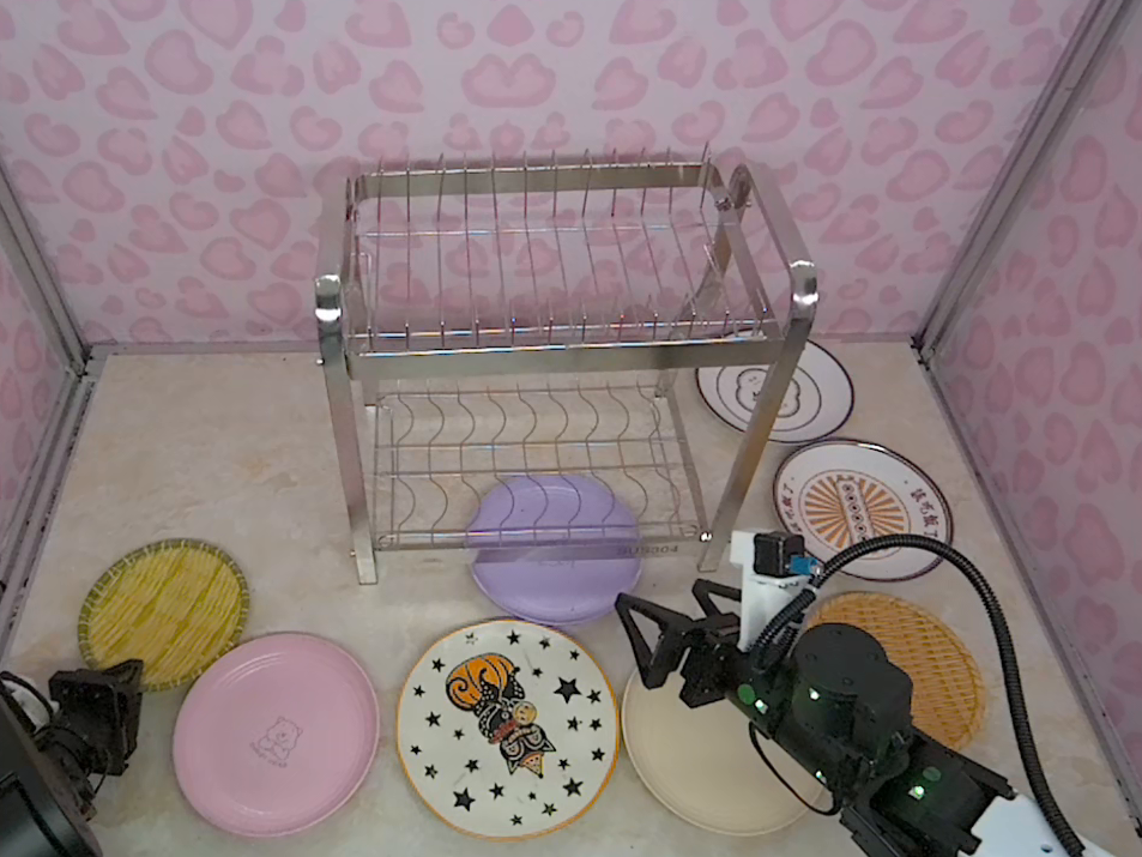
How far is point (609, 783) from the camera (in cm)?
84.5
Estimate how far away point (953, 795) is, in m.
0.58
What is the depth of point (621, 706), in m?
0.88
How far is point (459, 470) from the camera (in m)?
1.04
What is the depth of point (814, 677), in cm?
58.4
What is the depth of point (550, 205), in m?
1.15
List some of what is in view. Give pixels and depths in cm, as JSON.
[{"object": "white star cartoon plate", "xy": [507, 728], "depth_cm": 88.6}, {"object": "purple shell-shaped plate", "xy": [550, 545], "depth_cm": 103.5}, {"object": "white plate black rim", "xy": [820, 396], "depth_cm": 116.2}, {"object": "steel two-tier dish rack", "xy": [526, 317], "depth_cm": 124.3}]
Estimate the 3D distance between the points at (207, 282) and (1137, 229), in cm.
105.3
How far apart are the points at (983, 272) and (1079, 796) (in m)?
0.62
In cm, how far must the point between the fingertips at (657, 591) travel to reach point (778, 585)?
13.2
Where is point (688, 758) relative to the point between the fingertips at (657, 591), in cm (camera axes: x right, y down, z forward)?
4.7, 17.4, 7.6
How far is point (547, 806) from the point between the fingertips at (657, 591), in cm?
23.2
